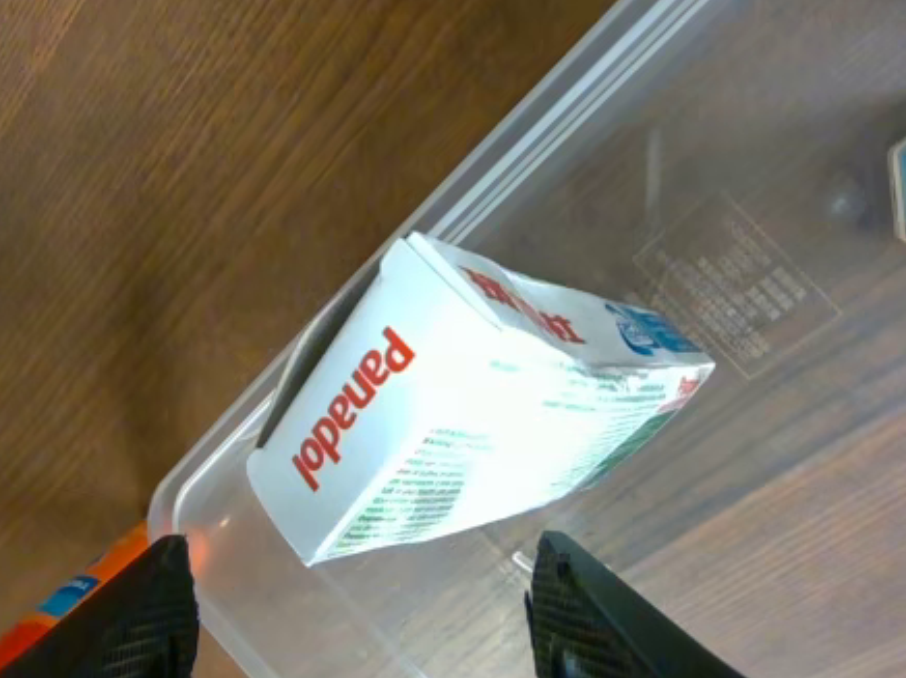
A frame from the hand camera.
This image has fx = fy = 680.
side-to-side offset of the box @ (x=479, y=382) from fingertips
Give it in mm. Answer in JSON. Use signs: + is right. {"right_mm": 17}
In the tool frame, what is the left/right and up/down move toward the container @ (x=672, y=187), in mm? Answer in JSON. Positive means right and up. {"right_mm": 87, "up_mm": 25}
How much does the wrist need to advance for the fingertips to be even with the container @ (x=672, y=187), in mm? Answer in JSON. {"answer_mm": 118}
